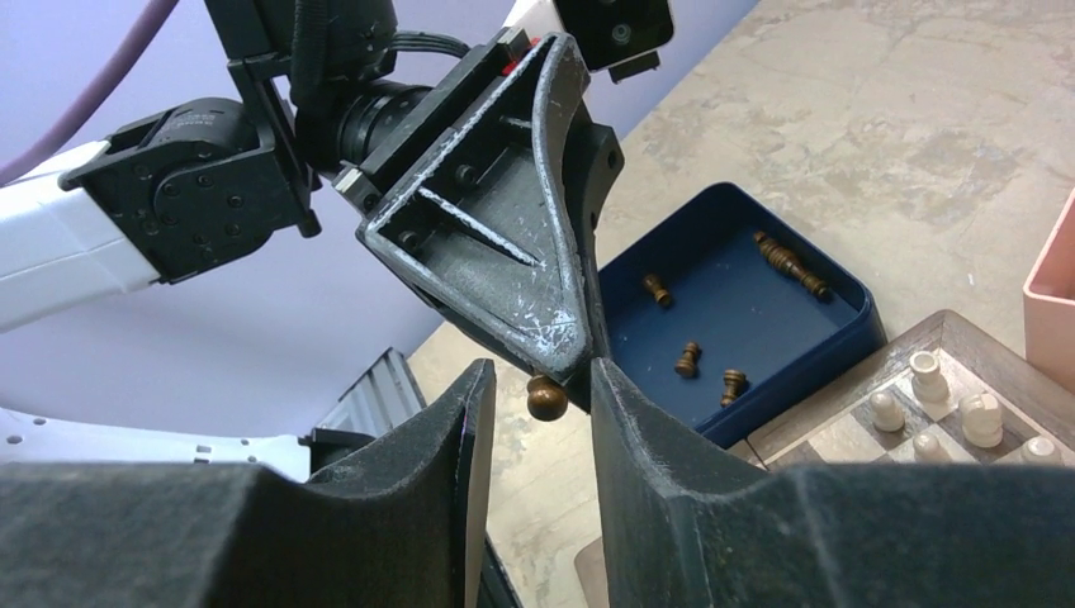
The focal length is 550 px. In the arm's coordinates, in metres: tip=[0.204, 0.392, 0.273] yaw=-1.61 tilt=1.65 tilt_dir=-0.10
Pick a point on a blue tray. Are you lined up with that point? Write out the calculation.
Blue tray: at (792, 338)
Where the gripper would land if lowered vertically: (541, 368)
Offset right in the image ≈ 0.045 m
Offset up in the image ≈ 0.170 m
Image right, in the arm's axes = (cos(yaw), sin(yaw)) = (cos(-1.61), sin(-1.61)) = (-0.039, -0.999)
Image up, in the arm's axes = (-sin(yaw), cos(yaw)) = (0.999, -0.039)
Move = offset right · image right + offset up · image up = 0.045 · (-0.039, -0.999) + 0.170 · (0.999, -0.039) = (0.168, -0.052) m
New position = tip + move = (0.204, 0.392) + (0.168, -0.052) = (0.372, 0.340) m
Length of the move = √(0.168² + (-0.052)²) = 0.176 m
Lined up (within 0.02 m)? 0.176 ≥ 0.02, so no
